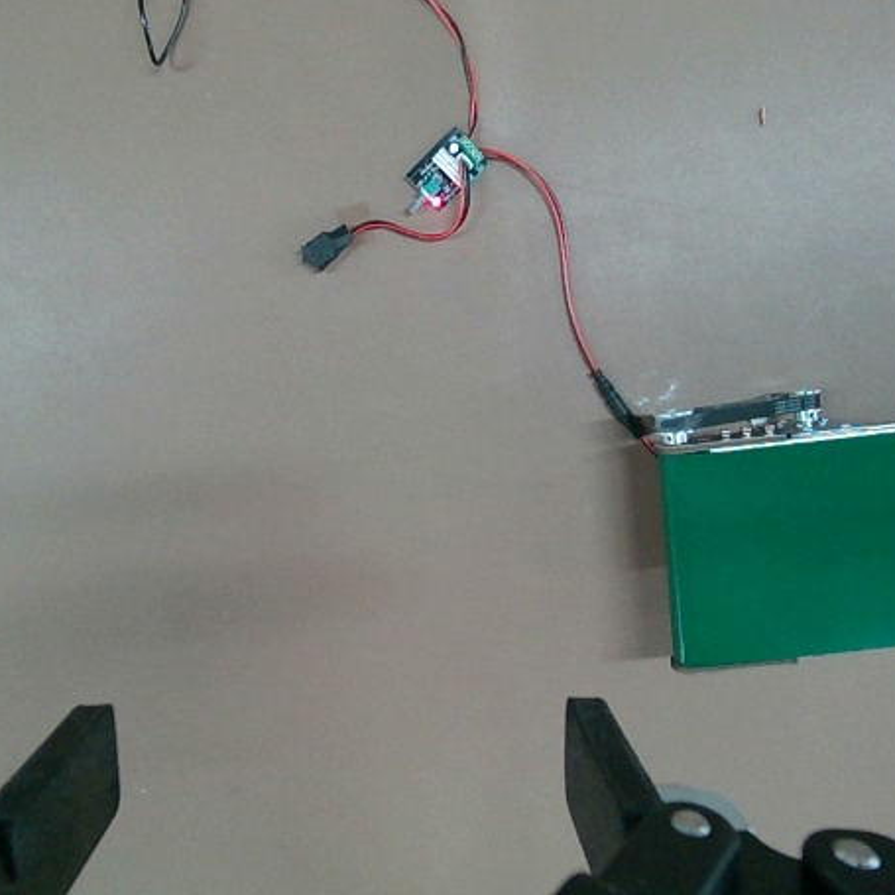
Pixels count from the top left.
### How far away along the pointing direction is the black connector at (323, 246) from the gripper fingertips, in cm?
About 39.9 cm.

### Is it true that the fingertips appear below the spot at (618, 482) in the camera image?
Yes.

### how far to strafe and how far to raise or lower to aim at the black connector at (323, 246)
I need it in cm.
Left by 4.1 cm, then up by 16.1 cm.

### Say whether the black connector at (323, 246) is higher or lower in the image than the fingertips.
Higher.

